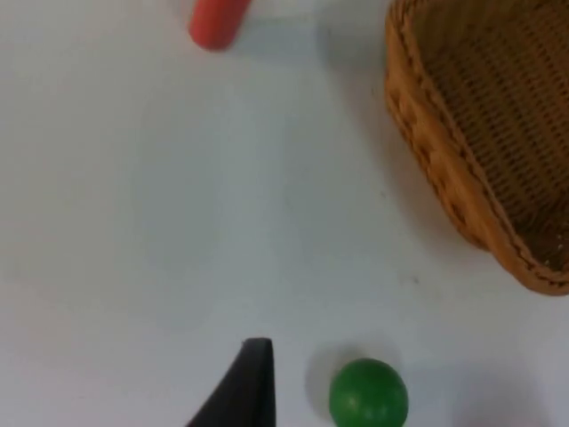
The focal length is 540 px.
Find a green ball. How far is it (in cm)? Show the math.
Pixel: (367, 393)
Edges: (329, 392), (406, 392)
Size in the image = 406 − 329 = 77 px
Real size ≈ 4.1 cm
Depth = focal length × real size / size in the image = 540 × 4.1 / 77 = 28.8 cm
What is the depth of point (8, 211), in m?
0.279
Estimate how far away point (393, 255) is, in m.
0.343
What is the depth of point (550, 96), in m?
0.402
